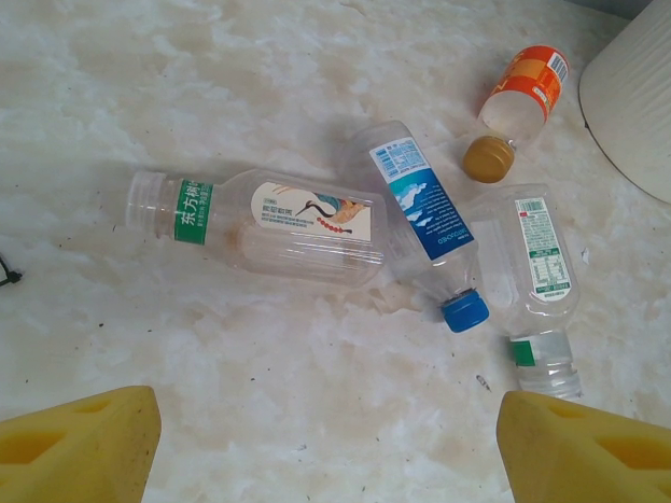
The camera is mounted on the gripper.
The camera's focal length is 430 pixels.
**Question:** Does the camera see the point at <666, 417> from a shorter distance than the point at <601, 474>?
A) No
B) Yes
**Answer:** A

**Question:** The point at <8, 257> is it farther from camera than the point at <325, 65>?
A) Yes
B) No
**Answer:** B

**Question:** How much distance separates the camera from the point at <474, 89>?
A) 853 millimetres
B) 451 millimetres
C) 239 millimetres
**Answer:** B

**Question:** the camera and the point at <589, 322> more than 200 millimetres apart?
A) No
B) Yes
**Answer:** B

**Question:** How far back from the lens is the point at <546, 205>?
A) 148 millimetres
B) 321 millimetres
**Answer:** B

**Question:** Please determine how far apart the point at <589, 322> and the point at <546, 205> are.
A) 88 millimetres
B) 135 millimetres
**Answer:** B

